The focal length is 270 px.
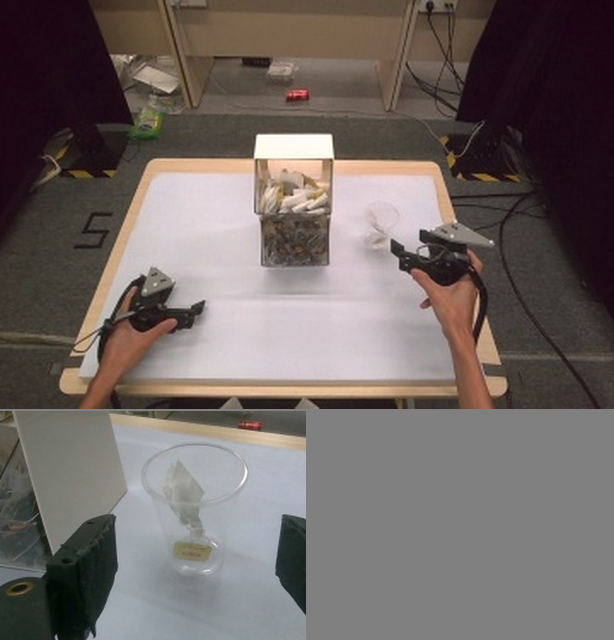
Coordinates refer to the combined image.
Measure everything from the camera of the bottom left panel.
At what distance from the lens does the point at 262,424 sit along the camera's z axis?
1620 mm

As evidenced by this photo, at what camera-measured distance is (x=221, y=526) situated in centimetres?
18.2

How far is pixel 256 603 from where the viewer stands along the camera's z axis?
205 mm

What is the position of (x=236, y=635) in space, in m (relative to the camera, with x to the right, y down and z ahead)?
(0.060, 0.079, 0.192)

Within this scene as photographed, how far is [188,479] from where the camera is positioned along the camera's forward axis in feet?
0.672

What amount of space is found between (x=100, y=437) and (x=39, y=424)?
0.230ft

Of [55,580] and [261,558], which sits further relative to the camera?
[261,558]

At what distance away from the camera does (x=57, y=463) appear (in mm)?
211

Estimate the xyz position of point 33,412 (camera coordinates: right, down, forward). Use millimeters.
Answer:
(-80, -76, 181)

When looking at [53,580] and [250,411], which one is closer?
[53,580]

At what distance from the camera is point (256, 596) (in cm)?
21.0

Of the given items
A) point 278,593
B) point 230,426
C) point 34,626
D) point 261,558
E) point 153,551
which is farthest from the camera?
point 230,426

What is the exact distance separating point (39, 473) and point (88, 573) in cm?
14.7

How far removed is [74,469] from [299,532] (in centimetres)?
19.1

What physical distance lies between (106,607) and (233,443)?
27.3 centimetres

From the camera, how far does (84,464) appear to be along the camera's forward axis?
239 mm

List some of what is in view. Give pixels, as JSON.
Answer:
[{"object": "clear plastic cup", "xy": [195, 506]}]

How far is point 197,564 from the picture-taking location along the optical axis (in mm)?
216
